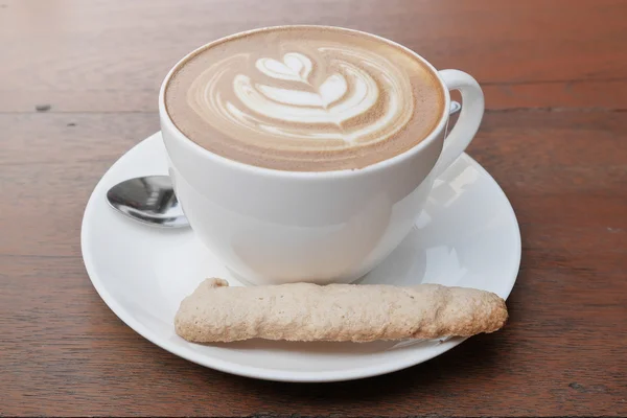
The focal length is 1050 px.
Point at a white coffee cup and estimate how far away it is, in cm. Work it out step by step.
Pixel: (312, 202)
Endpoints: (190, 224), (469, 142)
Size in pixels = √((469 - 190)² + (224 - 142)²) = 291 px
Actual size ≈ 9.2 cm
Depth = focal length · actual size / size in pixels = 1050 · 9.2 / 291 = 33.2 cm
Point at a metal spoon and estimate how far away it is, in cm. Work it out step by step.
Pixel: (160, 199)
Endpoints: (116, 208), (461, 108)
Size in pixels = √((461 - 116)² + (208 - 108)²) = 359 px
Actual size ≈ 13.4 cm
Depth = focal length · actual size / size in pixels = 1050 · 13.4 / 359 = 39.2 cm
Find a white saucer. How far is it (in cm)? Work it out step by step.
Pixel: (182, 261)
Endpoints: (94, 280), (517, 264)
Size in pixels = √((517 - 94)² + (280 - 264)²) = 423 px
Actual size ≈ 14.7 cm
Depth = focal length · actual size / size in pixels = 1050 · 14.7 / 423 = 36.5 cm
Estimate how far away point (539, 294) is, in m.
0.366
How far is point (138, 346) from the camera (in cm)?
33.6
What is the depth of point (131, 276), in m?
0.353
